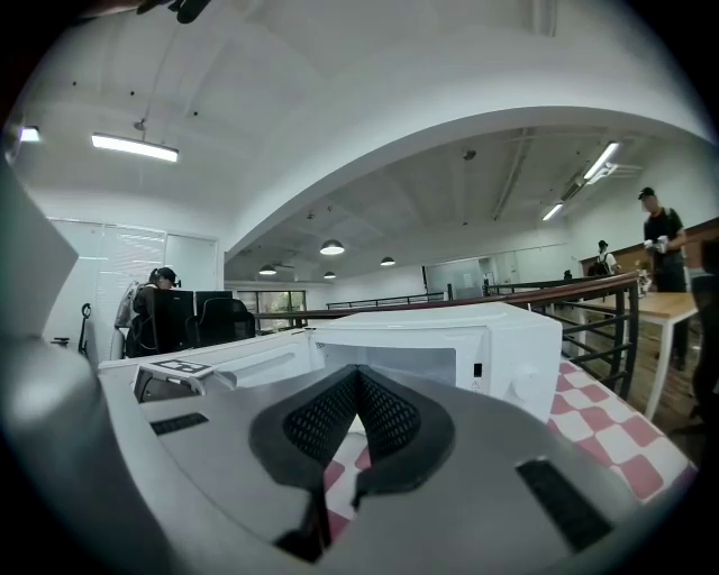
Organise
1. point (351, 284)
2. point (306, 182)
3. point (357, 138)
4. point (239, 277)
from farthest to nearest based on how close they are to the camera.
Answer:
point (351, 284)
point (239, 277)
point (306, 182)
point (357, 138)

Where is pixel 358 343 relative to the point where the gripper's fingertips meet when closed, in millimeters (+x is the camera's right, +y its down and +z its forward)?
(5, 51, 195)

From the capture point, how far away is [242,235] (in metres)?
2.30

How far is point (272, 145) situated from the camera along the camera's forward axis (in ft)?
6.58

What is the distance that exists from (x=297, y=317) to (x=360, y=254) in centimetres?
499.6

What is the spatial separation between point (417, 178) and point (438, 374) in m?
3.64

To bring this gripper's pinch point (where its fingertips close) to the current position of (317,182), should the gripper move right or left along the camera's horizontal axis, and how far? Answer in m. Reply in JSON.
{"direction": "left", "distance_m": 0.380}

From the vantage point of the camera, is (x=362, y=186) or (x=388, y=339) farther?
(x=362, y=186)

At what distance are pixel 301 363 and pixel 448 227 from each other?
5.80 m

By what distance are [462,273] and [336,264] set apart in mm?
4471

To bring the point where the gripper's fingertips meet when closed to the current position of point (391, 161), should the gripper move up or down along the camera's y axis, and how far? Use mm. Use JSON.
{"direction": "up", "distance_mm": 1060}

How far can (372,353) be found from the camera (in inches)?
22.23

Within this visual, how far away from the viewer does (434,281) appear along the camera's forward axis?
5.55 m

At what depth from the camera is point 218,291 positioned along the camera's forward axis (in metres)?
1.31

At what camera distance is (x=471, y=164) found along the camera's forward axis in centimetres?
245.2

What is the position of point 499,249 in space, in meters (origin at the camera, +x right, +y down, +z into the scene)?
(4.088, -1.072, 4.128)

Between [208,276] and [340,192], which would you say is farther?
[340,192]

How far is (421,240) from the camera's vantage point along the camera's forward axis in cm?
535.1

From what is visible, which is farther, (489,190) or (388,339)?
(489,190)

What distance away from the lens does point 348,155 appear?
1204 millimetres

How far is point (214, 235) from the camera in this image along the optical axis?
96.64 inches

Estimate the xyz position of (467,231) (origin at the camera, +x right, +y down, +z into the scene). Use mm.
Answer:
(3314, -1675, 4597)

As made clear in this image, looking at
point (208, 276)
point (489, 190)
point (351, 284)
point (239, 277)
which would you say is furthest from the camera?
point (351, 284)

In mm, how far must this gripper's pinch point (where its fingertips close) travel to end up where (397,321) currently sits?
212

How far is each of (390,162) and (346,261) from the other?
5340mm

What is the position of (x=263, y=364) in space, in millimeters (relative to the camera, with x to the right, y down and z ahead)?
(-168, 137, 259)

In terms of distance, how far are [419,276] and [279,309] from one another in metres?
5.04
